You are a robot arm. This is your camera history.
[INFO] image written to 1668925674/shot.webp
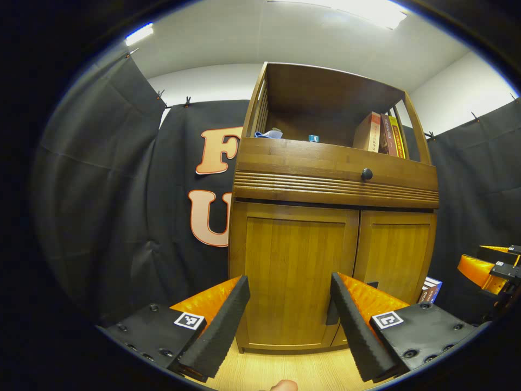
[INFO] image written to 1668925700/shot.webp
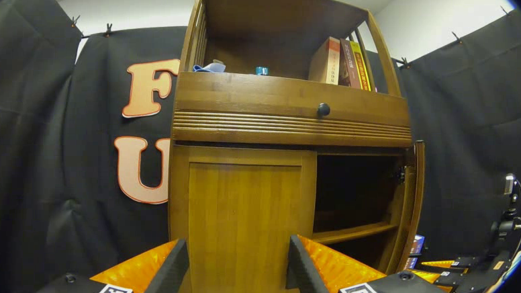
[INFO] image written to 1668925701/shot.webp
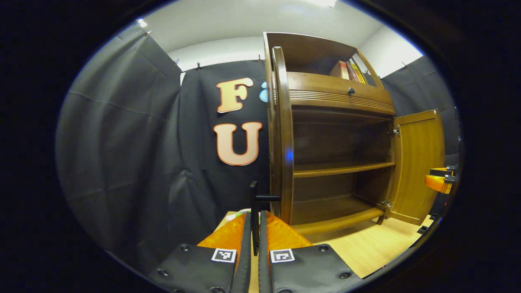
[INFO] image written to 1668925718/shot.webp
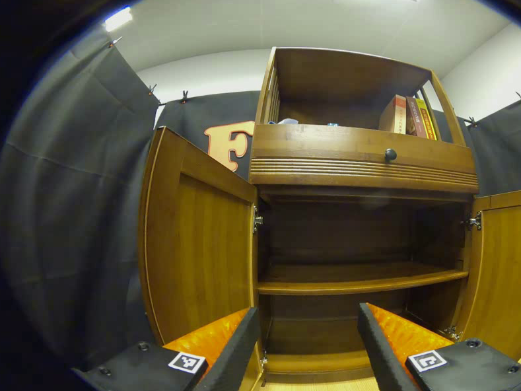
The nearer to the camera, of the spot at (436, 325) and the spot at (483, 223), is the spot at (483, 223).
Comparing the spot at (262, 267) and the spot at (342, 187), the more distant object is the spot at (262, 267).
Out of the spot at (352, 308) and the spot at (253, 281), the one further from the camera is the spot at (352, 308).
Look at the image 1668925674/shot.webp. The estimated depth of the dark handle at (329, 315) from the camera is 27.7 centimeters.
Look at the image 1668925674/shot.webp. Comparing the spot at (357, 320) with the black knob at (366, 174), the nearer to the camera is the spot at (357, 320).
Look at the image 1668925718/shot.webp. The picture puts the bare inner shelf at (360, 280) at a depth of 40.5 centimeters.
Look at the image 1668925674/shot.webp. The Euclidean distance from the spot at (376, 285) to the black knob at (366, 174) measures 30.9 centimeters.
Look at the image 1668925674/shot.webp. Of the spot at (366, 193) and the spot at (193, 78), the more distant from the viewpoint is the spot at (193, 78).
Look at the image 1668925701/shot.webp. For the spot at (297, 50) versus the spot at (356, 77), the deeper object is the spot at (297, 50).
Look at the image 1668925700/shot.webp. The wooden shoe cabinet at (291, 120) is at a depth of 39.7 centimeters.
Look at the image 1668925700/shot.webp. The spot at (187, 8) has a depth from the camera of 102.0 centimeters.
